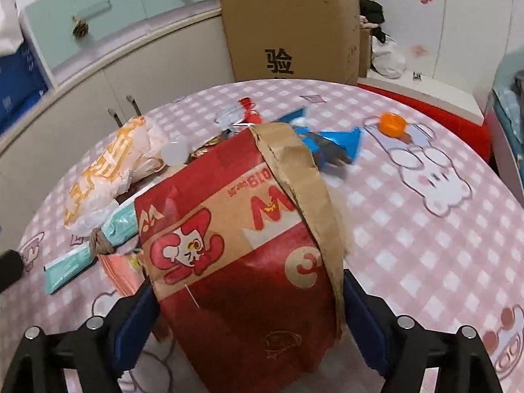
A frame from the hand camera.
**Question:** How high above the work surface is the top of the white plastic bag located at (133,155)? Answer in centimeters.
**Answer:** 4.9

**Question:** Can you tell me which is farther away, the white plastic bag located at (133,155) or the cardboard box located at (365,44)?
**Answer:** cardboard box

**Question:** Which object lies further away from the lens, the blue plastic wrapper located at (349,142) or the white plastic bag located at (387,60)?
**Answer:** white plastic bag

